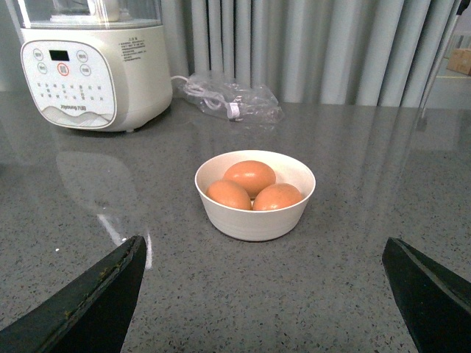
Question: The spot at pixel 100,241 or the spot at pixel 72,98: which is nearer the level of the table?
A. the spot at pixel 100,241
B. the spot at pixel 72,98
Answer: A

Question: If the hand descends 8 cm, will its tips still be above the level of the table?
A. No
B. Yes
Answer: B

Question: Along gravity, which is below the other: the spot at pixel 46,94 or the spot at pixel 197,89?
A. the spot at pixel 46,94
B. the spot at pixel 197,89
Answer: B

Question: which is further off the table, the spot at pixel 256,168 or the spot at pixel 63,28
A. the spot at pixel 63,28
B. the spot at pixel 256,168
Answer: A

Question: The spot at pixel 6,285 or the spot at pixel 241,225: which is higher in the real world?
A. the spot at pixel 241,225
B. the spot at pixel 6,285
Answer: A

